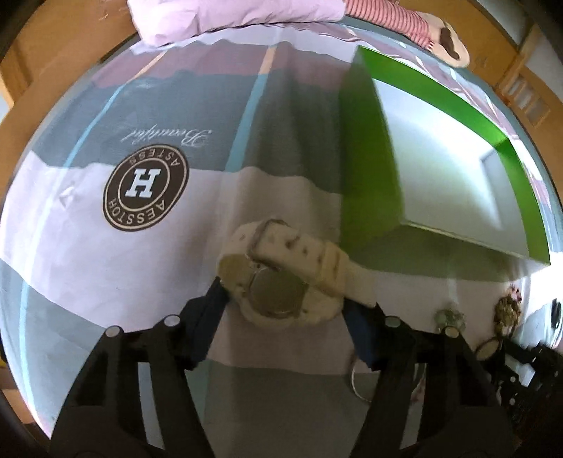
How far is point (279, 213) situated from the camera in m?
0.15

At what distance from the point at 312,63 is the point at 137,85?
25.5 cm

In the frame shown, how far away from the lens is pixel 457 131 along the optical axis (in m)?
0.20

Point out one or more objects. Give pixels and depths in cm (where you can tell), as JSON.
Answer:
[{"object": "cream watch", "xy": [282, 278], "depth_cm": 9.5}, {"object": "green box", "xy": [369, 169], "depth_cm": 11.5}, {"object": "thin metal bangle", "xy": [355, 384]}]

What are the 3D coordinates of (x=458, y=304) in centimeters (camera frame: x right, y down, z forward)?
(16.3, 7.5, 13.9)

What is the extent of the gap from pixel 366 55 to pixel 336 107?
74mm

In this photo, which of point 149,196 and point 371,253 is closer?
point 371,253

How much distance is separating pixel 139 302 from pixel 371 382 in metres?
0.17

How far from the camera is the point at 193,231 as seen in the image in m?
0.14

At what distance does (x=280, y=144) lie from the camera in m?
0.18

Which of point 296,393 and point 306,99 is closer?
point 296,393

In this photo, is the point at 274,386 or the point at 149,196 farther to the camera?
the point at 149,196

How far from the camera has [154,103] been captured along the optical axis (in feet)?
0.61

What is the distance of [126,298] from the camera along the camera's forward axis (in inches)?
4.47

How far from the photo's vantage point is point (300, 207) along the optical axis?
154 mm

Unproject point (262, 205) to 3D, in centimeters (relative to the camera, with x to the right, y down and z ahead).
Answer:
(-1.4, -1.3, 15.2)

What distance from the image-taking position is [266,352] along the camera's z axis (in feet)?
0.38

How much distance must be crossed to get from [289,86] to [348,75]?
0.228ft
